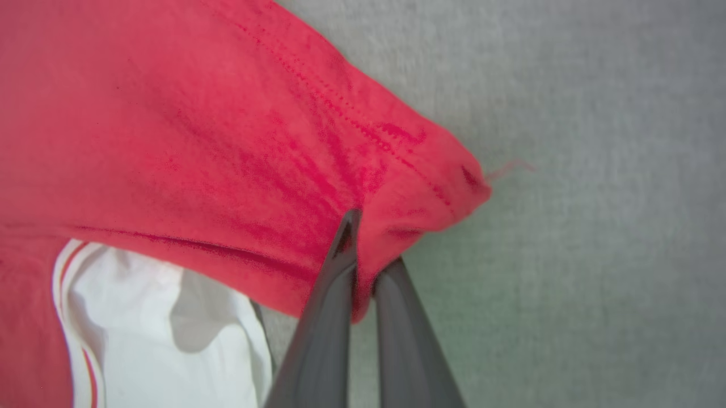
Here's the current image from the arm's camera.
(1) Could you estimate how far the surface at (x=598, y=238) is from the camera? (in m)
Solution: 0.101 metres.
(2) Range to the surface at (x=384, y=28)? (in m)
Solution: 0.112 metres.
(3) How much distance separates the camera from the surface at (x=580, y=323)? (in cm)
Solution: 10.4 centimetres.
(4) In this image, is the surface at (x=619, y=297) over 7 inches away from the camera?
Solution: No.
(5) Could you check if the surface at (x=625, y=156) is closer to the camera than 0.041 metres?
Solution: No.
